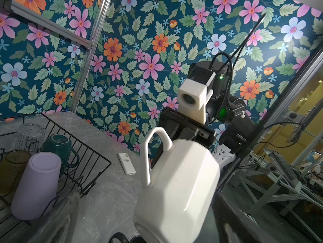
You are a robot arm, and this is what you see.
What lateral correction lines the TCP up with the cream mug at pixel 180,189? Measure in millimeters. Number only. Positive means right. 38
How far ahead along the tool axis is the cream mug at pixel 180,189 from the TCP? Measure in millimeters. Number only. 37
